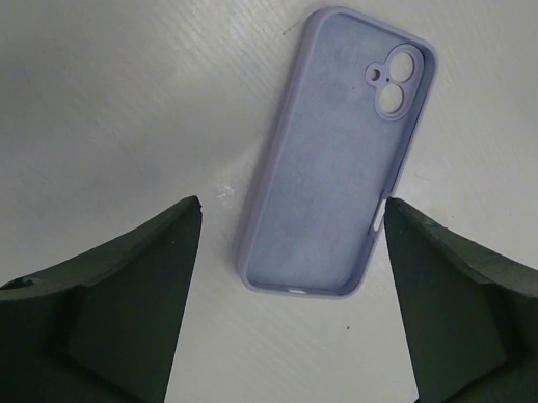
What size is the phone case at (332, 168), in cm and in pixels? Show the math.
Actual span ≈ 15.3 cm
Endpoints: (294, 292), (379, 22)
Span in pixels = √((379 - 294)² + (292 - 22)²) = 283 px
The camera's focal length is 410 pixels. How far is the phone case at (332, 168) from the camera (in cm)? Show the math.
Distance from the camera = focal length · actual span / span in pixels = 410 · 15.3 / 283 = 22.2 cm
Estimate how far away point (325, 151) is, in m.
0.22
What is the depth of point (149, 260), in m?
0.10
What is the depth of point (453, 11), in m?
0.22
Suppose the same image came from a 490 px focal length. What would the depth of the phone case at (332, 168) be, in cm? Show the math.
Distance from the camera = focal length · actual span / span in pixels = 490 · 15.3 / 283 = 26.5 cm
